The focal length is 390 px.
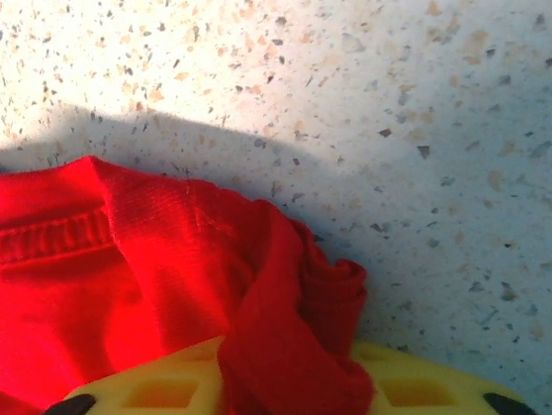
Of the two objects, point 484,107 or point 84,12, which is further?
point 84,12

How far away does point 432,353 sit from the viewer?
82 millimetres

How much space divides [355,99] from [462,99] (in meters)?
0.020

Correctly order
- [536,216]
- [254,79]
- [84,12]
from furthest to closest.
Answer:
[84,12], [254,79], [536,216]

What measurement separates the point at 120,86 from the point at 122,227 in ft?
0.150

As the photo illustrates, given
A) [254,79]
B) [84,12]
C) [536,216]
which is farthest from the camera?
[84,12]

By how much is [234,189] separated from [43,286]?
0.053m

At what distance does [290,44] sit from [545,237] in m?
0.064

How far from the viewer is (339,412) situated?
0.060 meters

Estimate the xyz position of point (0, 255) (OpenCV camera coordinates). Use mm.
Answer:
(-70, 12, 98)

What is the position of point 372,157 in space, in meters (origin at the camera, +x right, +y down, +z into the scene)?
(0.020, -0.010, 0.081)

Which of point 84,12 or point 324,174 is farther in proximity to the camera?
point 84,12

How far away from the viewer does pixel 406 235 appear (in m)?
0.080

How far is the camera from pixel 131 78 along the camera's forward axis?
10.6 cm

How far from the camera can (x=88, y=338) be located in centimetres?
9.9

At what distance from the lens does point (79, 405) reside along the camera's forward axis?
0.061 m

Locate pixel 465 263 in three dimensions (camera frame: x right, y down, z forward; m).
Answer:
(0.038, 0.011, 0.076)

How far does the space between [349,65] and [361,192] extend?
0.026 meters

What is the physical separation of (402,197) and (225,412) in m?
0.054

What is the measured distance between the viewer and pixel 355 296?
7.9cm

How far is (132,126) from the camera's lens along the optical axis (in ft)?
0.357

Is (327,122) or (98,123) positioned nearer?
(327,122)

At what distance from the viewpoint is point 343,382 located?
62mm
